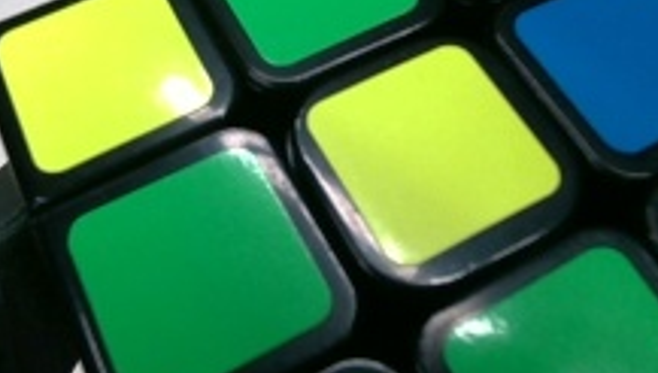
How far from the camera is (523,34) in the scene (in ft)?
0.242

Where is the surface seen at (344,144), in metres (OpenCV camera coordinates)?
(0.002, -0.004, 0.068)

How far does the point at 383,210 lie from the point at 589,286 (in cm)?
2.1

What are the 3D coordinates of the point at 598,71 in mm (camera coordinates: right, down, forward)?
(30, -13, 72)

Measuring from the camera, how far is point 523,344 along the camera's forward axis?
61mm

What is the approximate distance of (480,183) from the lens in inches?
2.63

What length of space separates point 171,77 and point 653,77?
0.053m

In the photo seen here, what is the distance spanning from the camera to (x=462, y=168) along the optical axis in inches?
2.66

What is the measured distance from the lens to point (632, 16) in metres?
0.075

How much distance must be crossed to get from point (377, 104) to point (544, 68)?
0.062 ft

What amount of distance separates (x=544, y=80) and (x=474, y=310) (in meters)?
0.027

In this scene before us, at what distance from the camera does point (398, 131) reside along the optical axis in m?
0.069

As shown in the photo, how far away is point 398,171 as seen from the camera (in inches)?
2.66

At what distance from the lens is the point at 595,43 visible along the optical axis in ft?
0.241

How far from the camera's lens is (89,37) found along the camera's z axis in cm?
7.4

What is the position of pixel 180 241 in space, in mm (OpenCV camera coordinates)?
(-15, 5, 65)
